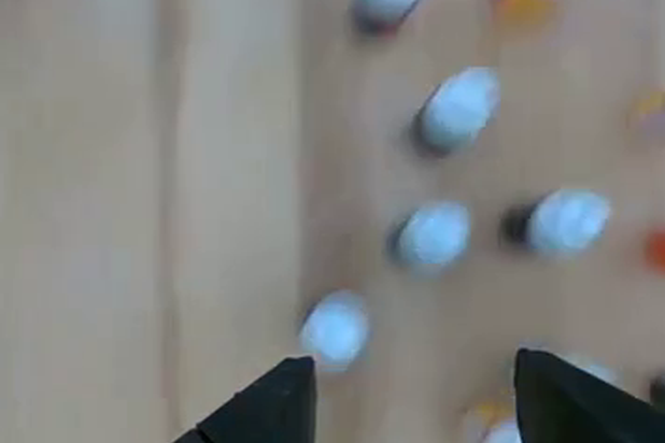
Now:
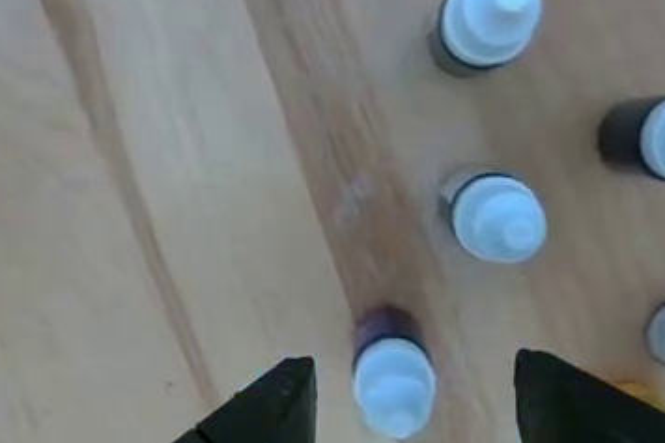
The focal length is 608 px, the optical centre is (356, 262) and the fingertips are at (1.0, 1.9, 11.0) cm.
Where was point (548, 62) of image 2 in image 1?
[481, 163]
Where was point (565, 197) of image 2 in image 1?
[473, 257]
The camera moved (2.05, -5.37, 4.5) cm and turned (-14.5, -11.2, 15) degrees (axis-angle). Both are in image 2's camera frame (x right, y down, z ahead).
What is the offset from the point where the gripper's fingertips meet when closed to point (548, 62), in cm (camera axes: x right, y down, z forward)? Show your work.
Match in image 1: (481, 163)
Lens distortion: small
Without the rotation = (481, 163) rotated by (14.5, 11.2, -15) degrees = (571, -68)
Parallax in y = -68 - 62 = -130 px
Pixels from centre = -68 - 262 = -330 px
Depth = (focal length · move down - pixels from centre · move ahead) / parallax = (608 · (-5.37) - (-330) · 4.5) / (-130) = (-3264.96 - (-1485)) / (-130) = -1779.96 / (-130) = 13.7 cm
Right of the camera = (x - centre x) · depth / focal length = (548 - 356) · 13.7 / 608 = 4.3 cm
Down from the camera = (y - centre y) · depth / focal length = (62 - 262) · 13.7 / 608 = -4.5 cm
From the fingertips = (right, down, depth) - fingertips = (4.3, -4.5, 13.7) - (1.0, 1.9, 11.0) = (3.3, -6.4, 2.7) cm
Between the fingers? no
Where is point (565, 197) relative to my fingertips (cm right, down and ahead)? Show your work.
Match in image 1: (473, 257)
Lens distortion: small
Without the rotation = (473, 257) rotated by (14.5, 11.2, -15) degrees = (583, 45)
Parallax in y = 45 - 197 = -152 px
Pixels from centre = 45 - 262 = -217 px
Depth = (focal length · move down - pixels from centre · move ahead) / parallax = (608 · (-5.37) - (-217) · 4.5) / (-152) = (-3264.96 - (-976.5)) / (-152) = -2288.46 / (-152) = 15.1 cm
Right of the camera = (x - centre x) · depth / focal length = (565 - 356) · 15.1 / 608 = 5.2 cm
Down from the camera = (y - centre y) · depth / focal length = (197 - 262) · 15.1 / 608 = -1.6 cm
From the fingertips = (right, down, depth) - fingertips = (5.2, -1.6, 15.1) - (1.0, 1.9, 11.0) = (4.2, -3.5, 4.1) cm
Between the fingers? no
